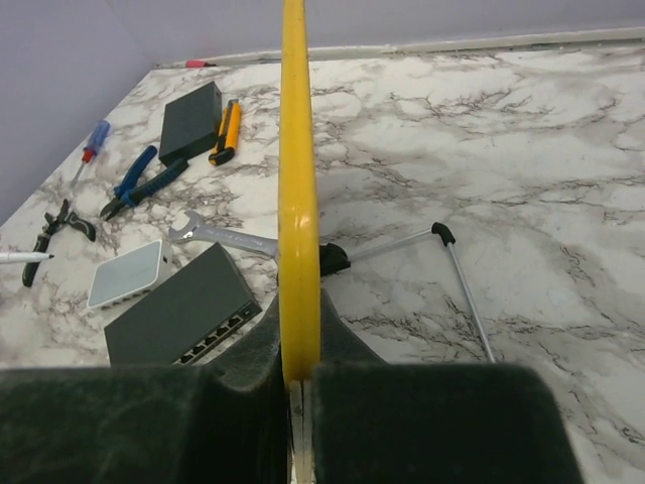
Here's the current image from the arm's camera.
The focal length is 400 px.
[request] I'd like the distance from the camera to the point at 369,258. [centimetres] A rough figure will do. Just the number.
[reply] 39
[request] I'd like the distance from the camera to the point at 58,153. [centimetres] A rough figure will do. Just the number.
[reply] 82
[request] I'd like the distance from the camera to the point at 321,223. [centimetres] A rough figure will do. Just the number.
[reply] 44
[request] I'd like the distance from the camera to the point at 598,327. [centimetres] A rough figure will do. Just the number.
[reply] 28
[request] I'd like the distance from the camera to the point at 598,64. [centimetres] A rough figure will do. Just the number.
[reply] 42
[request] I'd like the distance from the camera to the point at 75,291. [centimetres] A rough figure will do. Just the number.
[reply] 53
